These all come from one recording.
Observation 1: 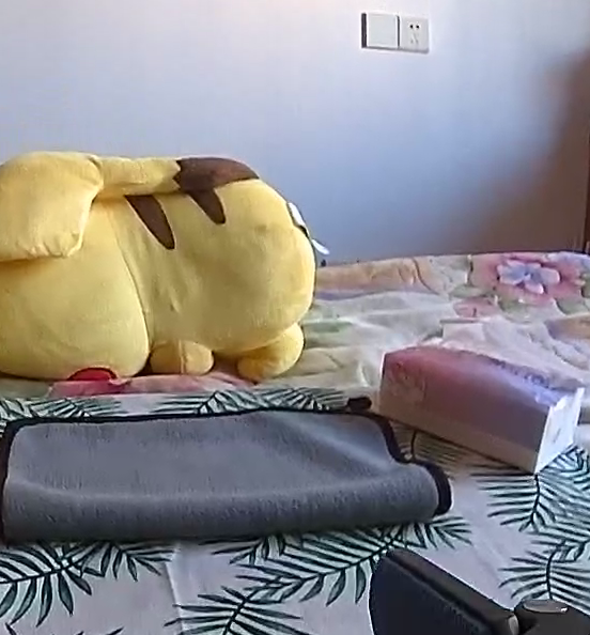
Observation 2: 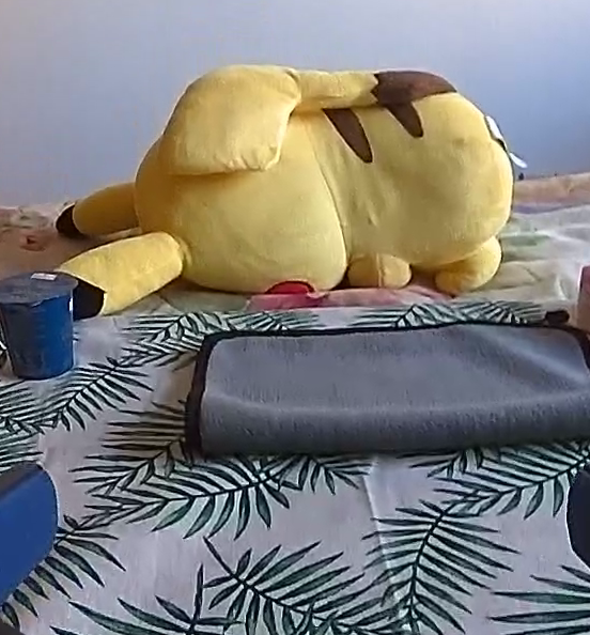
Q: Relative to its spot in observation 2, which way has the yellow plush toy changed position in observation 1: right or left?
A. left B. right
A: A.
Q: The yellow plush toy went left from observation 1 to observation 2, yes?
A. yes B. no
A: B.
